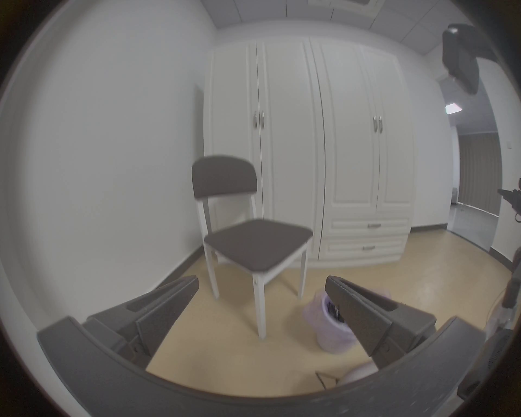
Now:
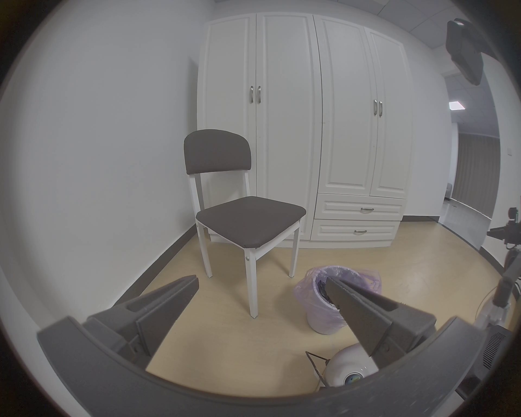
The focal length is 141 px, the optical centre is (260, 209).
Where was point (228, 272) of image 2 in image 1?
[236, 294]
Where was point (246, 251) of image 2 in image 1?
[254, 275]
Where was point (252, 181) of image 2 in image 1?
[259, 203]
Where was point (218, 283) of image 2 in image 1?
[226, 304]
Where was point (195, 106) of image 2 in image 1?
[202, 130]
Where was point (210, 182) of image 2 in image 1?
[217, 204]
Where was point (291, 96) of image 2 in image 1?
[293, 119]
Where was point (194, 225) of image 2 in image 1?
[201, 246]
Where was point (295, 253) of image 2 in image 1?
[303, 274]
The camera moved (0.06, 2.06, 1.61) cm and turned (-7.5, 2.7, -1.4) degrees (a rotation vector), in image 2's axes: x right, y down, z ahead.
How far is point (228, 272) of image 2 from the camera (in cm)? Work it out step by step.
In image 1: (236, 294)
Lens distortion: too large to triangulate
Estimated depth ~ 82.3 cm
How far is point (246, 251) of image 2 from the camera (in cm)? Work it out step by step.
In image 1: (254, 275)
Lens distortion: small
Without the rotation = (254, 275) rotated by (7.5, -2.7, 1.4) degrees = (246, 254)
Disparity in y = 254 - 251 = 3 px, too small to triangulate
Estimated depth ~ 41.7 cm
